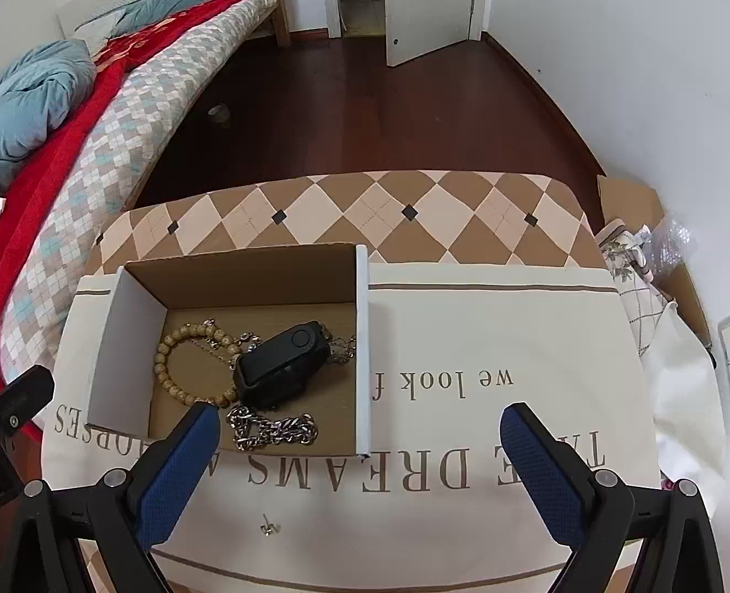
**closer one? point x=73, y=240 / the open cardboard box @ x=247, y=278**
open cardboard box @ x=247, y=278

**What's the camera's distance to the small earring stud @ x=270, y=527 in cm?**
18.1

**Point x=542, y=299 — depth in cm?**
25.6

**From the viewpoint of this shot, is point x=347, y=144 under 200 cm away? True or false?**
true

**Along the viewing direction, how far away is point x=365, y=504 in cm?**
19.0

